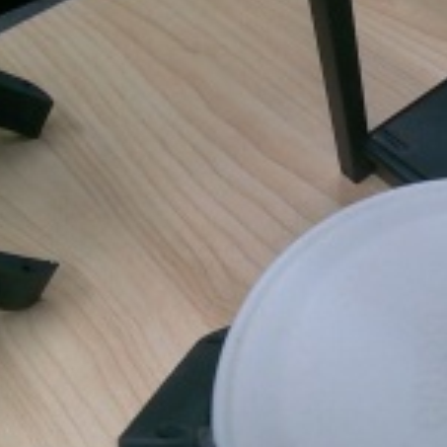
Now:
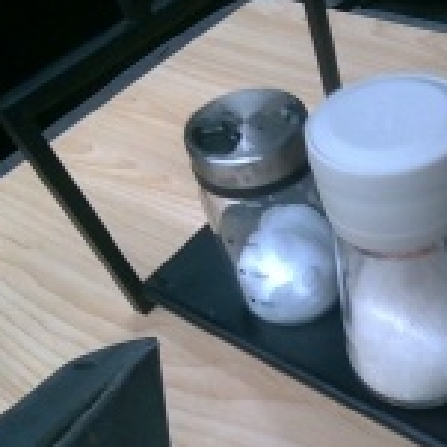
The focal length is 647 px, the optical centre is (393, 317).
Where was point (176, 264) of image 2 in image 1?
[413, 122]
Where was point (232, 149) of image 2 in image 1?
out of view
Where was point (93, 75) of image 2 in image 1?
out of view
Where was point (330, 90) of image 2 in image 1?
out of view
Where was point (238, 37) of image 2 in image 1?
out of view
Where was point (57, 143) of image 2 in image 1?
out of view
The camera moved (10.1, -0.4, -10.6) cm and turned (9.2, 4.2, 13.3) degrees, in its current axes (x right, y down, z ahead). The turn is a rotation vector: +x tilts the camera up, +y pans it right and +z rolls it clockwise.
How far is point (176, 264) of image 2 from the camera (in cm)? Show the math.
Match in image 1: (413, 122)
Lens distortion: small
Corrected for the turn = (413, 122) rotated by (-9.2, -4.2, -13.3) degrees = (334, 236)
Parallax in x = 334 - 176 = 158 px
Pixels from centre = 334 - 393 = -59 px
Depth = (focal length * move right - pixels from centre * move ahead) / parallax = (647 * 10.1 - (-59) * (-10.6)) / 158 = (6534.7 - 625.4) / 158 = 5909.3 / 158 = 37.4 cm
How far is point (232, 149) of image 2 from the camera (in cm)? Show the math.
Match in image 1: out of view, so can't triangulate
Depth ~ 26.0 cm
